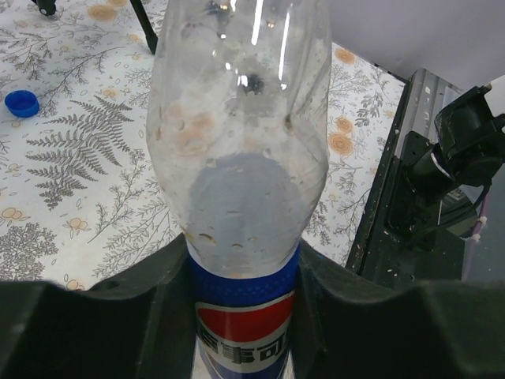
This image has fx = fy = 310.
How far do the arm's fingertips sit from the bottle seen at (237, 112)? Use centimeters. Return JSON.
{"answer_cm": 9.4}
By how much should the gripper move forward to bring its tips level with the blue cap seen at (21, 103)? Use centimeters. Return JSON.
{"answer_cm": 21.3}
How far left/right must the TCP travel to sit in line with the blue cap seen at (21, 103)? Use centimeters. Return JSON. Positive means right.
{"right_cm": -25.2}
